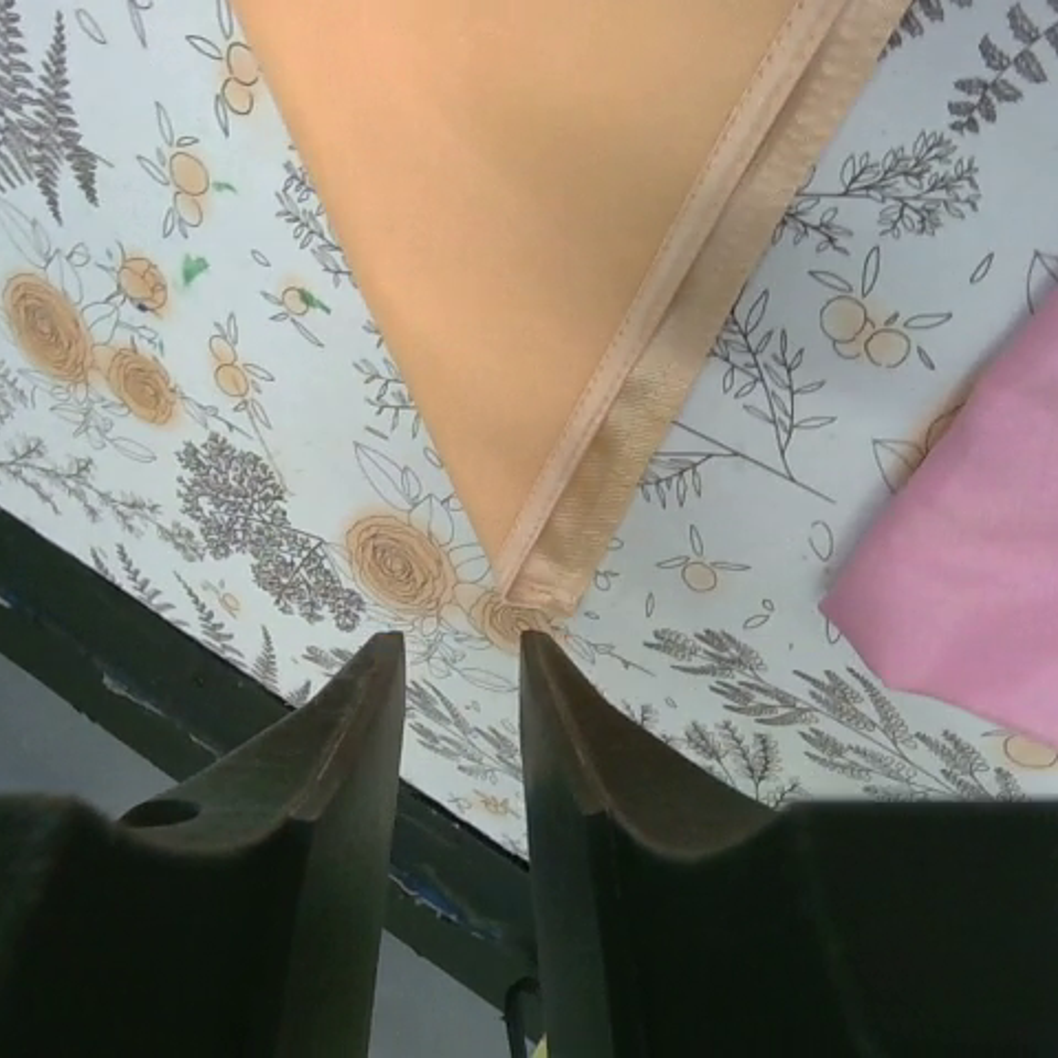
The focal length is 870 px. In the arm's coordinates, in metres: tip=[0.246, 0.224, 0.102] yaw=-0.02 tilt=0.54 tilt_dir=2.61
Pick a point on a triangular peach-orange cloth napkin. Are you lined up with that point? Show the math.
Triangular peach-orange cloth napkin: pixel (558, 181)
Going straight down, the gripper lands at: (625, 436)
Gap right in the picture ≈ -0.020 m
Gap up in the picture ≈ 0.058 m
Picture right, in the arm's axes = (cos(yaw), sin(yaw)) = (cos(-0.02), sin(-0.02)) = (1.000, -0.020)
Picture up, in the arm's axes = (-sin(yaw), cos(yaw)) = (0.020, 1.000)
Move = gap right × picture right + gap up × picture up = -0.020 × (1.000, -0.020) + 0.058 × (0.020, 1.000) = (-0.019, 0.058) m
Goal = tip + move = (0.246, 0.224) + (-0.019, 0.058) = (0.227, 0.282) m
Length of the move = √((-0.019)² + 0.058²) = 0.061 m
Lined up (within 0.02 m)? 0.061 ≥ 0.02, so no
